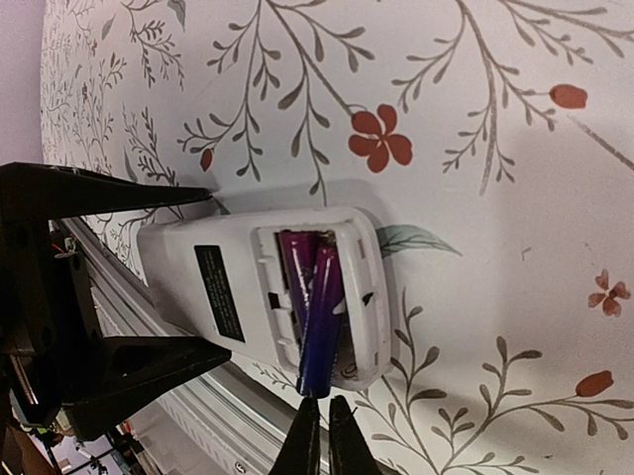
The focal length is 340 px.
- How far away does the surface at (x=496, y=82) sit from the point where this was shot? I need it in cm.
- 6.2 centimetres
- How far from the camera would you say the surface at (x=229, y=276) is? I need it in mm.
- 109 millimetres
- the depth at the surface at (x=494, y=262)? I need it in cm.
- 7.4 centimetres
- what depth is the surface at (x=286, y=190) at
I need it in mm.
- 109 millimetres
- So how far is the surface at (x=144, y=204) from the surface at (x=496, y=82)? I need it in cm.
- 11.6 centimetres
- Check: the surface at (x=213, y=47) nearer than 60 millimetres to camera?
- no
